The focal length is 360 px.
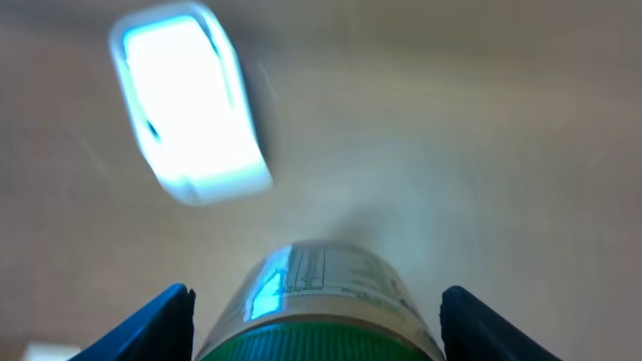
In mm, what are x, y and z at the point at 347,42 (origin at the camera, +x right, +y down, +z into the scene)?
(25, -129, 328)

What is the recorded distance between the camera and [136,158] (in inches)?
14.39

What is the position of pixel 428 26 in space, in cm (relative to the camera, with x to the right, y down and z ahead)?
(9.3, -13.4, 30.4)

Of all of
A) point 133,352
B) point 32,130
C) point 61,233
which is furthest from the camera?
point 32,130

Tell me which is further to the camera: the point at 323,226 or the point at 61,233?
the point at 61,233

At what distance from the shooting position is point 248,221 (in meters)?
0.336

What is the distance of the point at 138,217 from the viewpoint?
0.348 meters

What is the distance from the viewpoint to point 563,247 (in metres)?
0.301

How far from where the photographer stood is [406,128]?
0.342 metres

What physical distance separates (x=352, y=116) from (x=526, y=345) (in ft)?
0.990

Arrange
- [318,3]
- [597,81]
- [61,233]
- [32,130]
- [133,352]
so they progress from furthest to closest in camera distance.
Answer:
1. [32,130]
2. [61,233]
3. [597,81]
4. [318,3]
5. [133,352]

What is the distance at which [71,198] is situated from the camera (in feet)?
1.186

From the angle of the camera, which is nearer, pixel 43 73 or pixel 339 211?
pixel 339 211

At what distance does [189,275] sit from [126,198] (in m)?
0.104

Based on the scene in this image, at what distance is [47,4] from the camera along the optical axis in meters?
0.370

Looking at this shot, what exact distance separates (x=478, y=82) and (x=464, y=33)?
2.03 inches

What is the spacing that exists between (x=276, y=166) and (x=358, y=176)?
0.080 metres

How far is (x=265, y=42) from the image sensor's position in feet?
1.148

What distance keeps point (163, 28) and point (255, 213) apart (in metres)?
0.174

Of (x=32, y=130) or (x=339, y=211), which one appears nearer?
(x=339, y=211)

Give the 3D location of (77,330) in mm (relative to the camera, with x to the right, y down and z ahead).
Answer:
(-223, 137, 326)

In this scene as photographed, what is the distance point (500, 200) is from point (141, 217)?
339 mm

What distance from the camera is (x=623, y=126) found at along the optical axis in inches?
12.61
